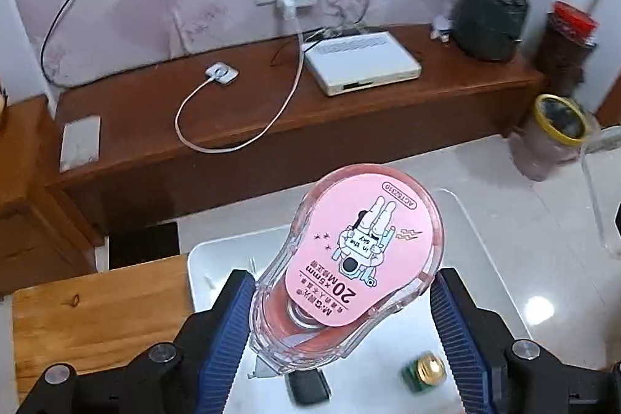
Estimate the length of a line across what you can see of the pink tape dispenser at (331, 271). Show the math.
Real size ≈ 3.7 cm
Endpoints: (292, 223), (375, 325)
Size in the image = sqrt((375 - 292)^2 + (325 - 223)^2) = 132 px
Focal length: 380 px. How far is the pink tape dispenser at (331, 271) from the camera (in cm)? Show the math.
Depth = focal length * real size / size in the image = 380 * 3.7 / 132 = 10.7 cm
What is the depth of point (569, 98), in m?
1.496
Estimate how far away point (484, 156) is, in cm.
148.8
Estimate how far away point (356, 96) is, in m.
1.071
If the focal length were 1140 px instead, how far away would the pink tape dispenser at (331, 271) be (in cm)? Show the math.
Depth = focal length * real size / size in the image = 1140 * 3.7 / 132 = 32.0 cm
